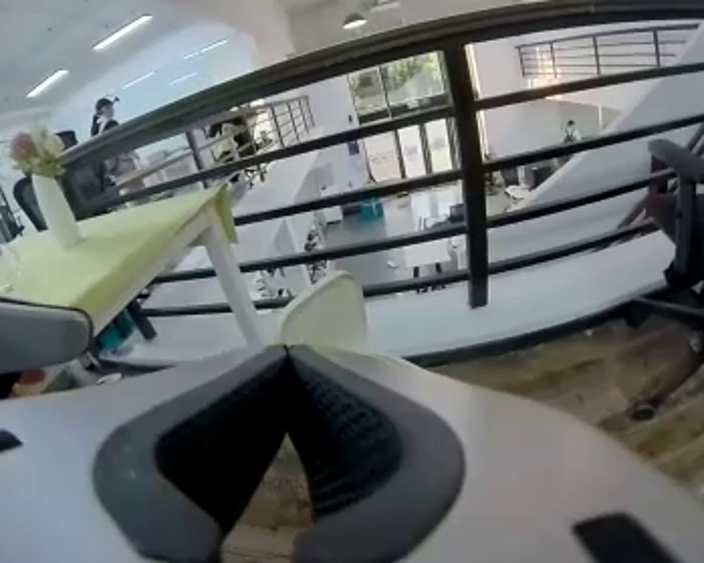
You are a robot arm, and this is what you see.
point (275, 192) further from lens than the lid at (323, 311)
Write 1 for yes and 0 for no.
1

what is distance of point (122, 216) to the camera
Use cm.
Its depth is about 67.6 cm.

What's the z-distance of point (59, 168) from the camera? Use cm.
Looks like 47.1 cm.

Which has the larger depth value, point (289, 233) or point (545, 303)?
Probably point (289, 233).

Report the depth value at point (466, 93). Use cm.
Its depth is about 68.7 cm.

